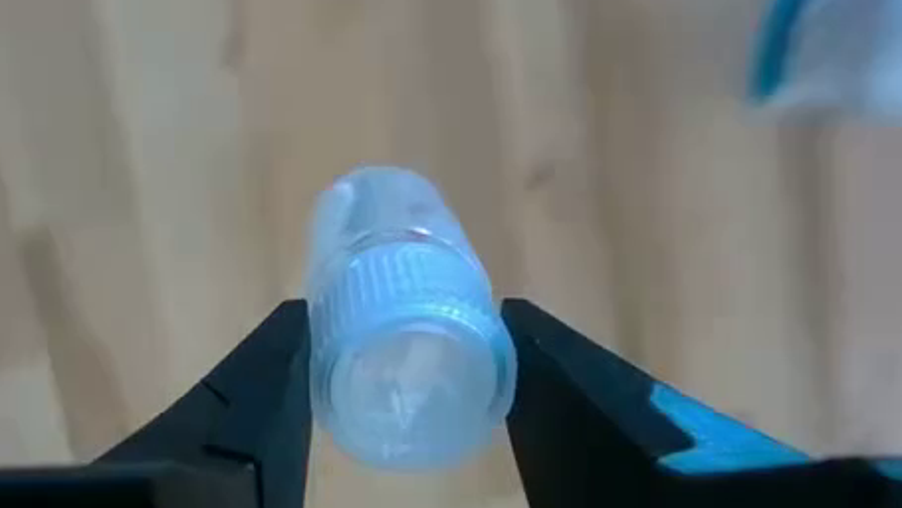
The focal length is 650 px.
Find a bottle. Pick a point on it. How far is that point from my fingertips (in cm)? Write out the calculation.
Where the fingertips would meet: at (431, 345), depth ≈ 10.9 cm
Bottle: at (411, 372), depth ≈ 9.2 cm
Forward = object depth - fingertip depth = 9.2 - 10.9 = -1.7 cm
Right of the fingertips ≈ -0.4 cm
Down from the fingertips ≈ 0.1 cm
Distance = √(forward² + right² + down²) = √((-1.7)² + (-0.4)² + 0.1²) = 1.7 cm
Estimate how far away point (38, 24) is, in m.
0.215
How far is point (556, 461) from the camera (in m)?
0.083
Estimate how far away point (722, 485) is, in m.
0.054
